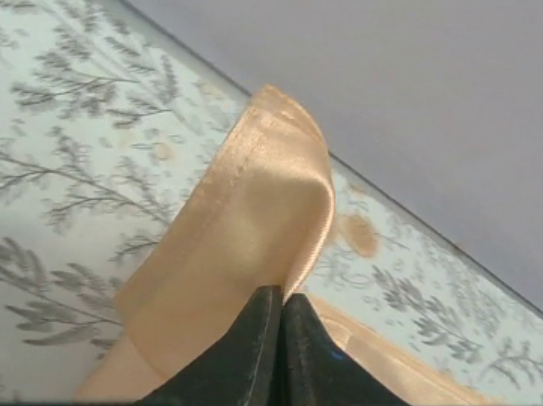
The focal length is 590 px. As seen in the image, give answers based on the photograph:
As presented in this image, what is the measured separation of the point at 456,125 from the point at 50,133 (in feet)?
0.758

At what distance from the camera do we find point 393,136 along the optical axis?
373mm

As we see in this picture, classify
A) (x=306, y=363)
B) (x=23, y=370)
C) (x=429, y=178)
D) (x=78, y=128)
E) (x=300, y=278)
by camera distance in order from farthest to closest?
(x=429, y=178)
(x=78, y=128)
(x=23, y=370)
(x=300, y=278)
(x=306, y=363)

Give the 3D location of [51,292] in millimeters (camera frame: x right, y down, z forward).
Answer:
(-83, 34, 225)

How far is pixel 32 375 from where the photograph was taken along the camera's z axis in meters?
0.208

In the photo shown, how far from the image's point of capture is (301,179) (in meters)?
0.143

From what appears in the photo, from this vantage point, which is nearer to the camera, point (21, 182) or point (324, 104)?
point (21, 182)

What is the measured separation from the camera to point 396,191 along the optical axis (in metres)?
0.400

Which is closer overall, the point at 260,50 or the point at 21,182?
the point at 21,182

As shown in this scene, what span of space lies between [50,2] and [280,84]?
0.136 metres

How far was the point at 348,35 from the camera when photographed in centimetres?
32.2

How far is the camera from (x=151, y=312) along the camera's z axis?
0.161m

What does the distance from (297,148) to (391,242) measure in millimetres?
243

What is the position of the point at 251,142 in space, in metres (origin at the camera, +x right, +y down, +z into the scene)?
(-0.005, -0.014, 0.143)

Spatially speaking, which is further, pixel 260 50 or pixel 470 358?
pixel 470 358

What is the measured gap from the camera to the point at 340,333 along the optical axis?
1.023 ft

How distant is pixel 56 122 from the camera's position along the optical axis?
25.4 centimetres

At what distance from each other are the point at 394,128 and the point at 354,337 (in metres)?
0.133

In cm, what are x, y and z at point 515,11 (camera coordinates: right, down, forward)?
(12.0, -9.5, 29.1)

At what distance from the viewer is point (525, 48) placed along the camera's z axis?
1.008 ft

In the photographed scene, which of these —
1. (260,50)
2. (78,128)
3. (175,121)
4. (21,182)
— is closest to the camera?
(21,182)

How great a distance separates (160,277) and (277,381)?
0.070m

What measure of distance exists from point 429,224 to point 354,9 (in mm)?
170
